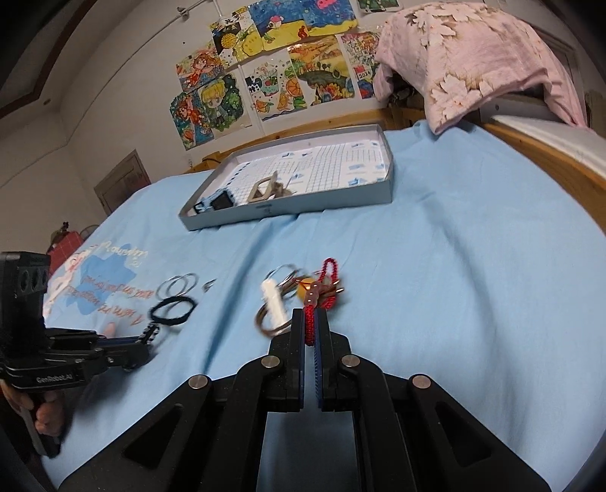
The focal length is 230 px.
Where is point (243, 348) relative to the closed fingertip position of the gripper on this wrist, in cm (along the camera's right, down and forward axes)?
(-4.5, 3.0, 2.3)

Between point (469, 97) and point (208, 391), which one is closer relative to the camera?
point (208, 391)

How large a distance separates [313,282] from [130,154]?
1.946 m

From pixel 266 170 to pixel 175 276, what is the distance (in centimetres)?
26.5

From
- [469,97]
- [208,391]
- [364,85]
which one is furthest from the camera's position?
[364,85]

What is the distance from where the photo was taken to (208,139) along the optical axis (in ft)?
3.891

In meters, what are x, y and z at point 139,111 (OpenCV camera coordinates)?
(-1.154, -1.002, 1.075)

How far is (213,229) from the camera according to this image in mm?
353

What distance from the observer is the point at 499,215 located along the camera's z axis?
0.128 metres

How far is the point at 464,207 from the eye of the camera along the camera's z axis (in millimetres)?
154

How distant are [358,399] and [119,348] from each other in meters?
0.195

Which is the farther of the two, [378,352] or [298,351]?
[378,352]

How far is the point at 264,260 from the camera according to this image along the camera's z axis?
23.8cm

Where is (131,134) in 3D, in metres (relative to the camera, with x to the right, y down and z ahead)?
(-1.284, -0.896, 1.192)

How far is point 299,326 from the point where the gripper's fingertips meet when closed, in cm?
2.3

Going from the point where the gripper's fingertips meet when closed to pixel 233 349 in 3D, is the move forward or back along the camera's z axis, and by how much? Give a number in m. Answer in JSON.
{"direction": "forward", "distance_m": 0.025}

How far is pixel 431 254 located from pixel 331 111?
1.126 m

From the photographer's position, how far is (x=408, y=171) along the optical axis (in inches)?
10.44

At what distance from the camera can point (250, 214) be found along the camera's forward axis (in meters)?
0.316

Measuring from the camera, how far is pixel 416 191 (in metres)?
0.223

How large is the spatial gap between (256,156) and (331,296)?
18.08 inches

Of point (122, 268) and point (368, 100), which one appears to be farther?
point (368, 100)

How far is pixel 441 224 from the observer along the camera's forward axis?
161 mm

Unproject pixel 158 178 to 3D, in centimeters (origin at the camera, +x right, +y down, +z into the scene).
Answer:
(-107.4, -56.9, 140.3)

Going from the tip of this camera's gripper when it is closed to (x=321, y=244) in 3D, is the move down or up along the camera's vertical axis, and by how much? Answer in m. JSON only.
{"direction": "up", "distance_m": 0.046}

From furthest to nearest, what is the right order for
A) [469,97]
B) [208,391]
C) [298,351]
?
[469,97] > [298,351] > [208,391]

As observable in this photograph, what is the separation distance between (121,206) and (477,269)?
81.6 cm
